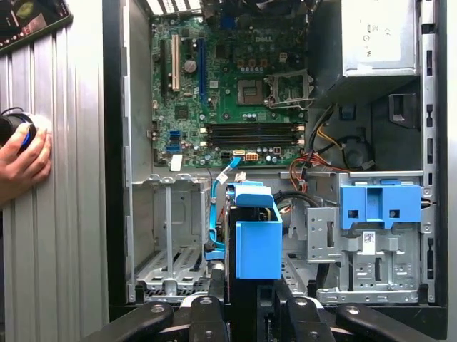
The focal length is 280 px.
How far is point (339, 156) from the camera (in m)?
0.45
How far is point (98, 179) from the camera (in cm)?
48.1
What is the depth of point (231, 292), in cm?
12.7
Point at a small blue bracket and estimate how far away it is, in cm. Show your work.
Pixel: (388, 203)
Edges: (340, 205), (420, 203)
Size in the image = sqrt((420 - 340)**2 + (205 - 203)**2) = 80 px
Real size ~ 8.3 cm
Depth = focal length * real size / size in the image = 280 * 8.3 / 80 = 29.1 cm
